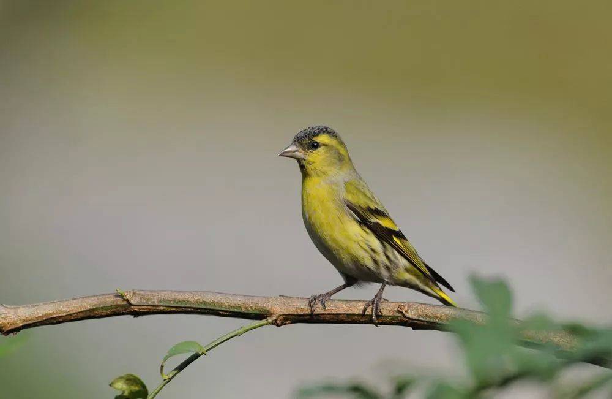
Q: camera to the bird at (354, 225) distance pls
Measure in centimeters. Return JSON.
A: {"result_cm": 49.0}
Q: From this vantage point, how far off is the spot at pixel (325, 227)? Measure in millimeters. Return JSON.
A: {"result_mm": 485}
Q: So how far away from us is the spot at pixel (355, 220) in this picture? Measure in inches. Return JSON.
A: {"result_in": 19.4}
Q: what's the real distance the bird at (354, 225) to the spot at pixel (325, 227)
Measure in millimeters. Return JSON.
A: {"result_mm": 15}
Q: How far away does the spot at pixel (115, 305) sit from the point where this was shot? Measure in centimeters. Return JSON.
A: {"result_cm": 33.8}
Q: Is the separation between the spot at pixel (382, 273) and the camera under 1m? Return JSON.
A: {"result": true}
